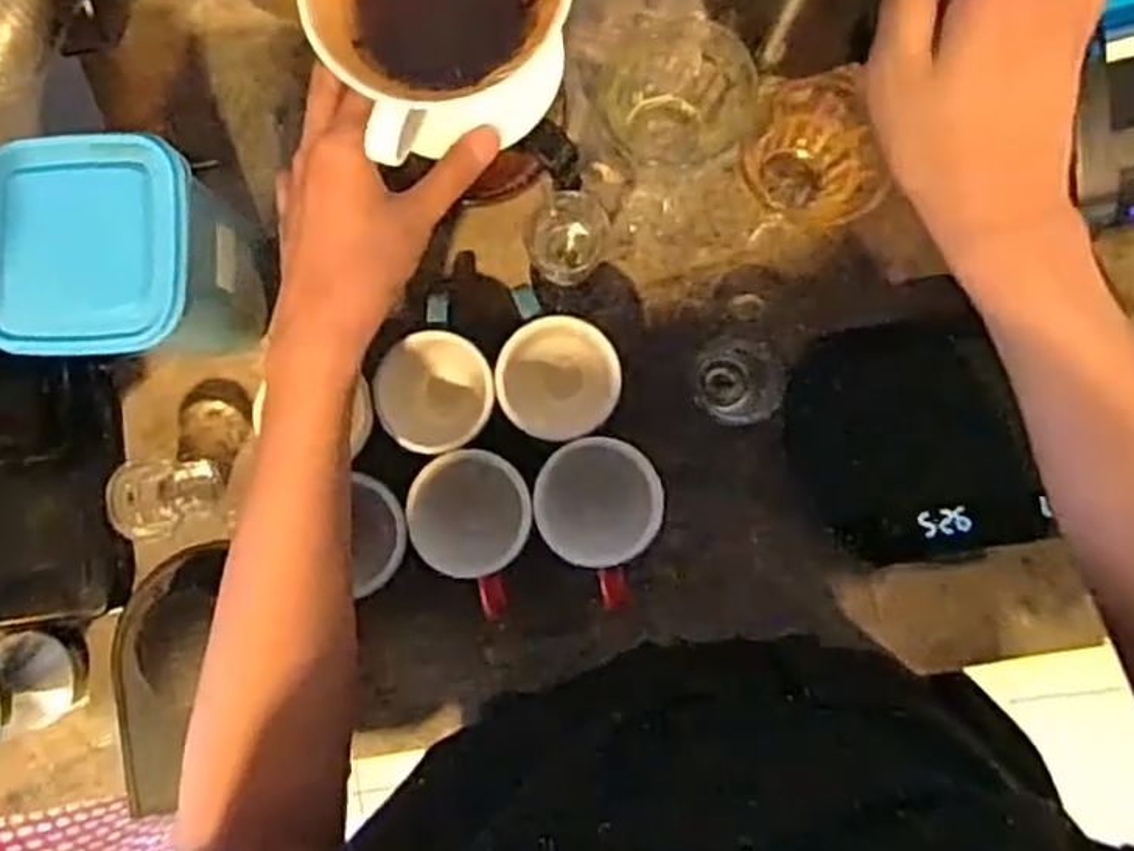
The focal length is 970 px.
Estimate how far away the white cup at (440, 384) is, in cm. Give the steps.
Edges: (432, 328), (432, 457)
Real span ≈ 7.2 cm
Apparent span = 457 - 328 = 129 px
Depth = focal length × real span / apparent span = 970 × 7.2 / 129 = 54.1 cm
